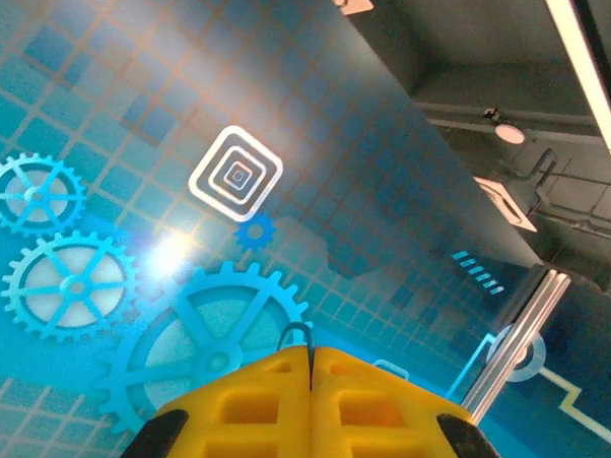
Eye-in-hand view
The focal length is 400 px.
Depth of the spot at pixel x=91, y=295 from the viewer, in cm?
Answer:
About 41.8 cm.
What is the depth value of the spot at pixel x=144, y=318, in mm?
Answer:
I'd estimate 456 mm.
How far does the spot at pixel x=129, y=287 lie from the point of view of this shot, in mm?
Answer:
436 mm, roughly.
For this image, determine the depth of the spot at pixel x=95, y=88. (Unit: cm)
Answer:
Around 35.9 cm.
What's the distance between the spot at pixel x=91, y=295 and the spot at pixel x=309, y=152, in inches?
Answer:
Best guess: 11.5 in.
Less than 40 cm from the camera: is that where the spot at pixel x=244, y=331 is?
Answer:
no
